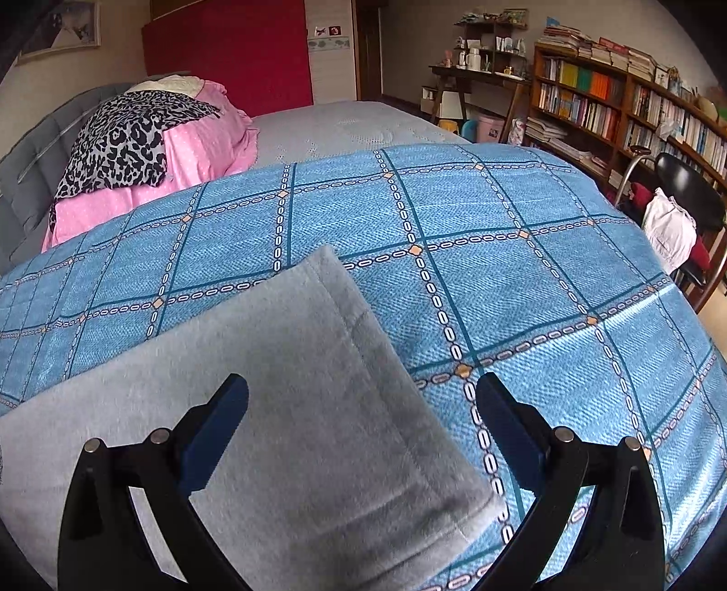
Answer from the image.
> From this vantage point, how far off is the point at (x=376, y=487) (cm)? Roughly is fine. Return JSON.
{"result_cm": 12}
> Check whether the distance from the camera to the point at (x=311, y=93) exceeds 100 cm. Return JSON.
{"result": true}
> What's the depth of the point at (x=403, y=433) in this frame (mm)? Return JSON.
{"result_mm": 134}
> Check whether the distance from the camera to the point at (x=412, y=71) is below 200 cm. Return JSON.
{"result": false}
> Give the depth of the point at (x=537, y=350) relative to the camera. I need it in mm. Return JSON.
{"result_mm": 170}
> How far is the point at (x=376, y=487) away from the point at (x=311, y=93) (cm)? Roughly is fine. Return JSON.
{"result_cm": 331}
